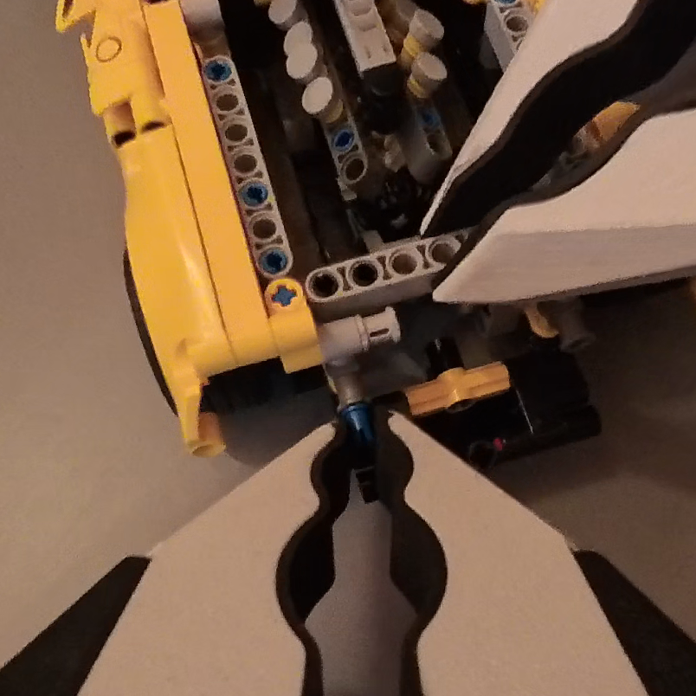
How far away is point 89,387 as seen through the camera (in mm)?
187

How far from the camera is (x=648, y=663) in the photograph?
7.2 centimetres

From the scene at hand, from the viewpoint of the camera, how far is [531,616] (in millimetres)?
80

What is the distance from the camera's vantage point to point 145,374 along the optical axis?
0.187 m

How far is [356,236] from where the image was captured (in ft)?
0.543
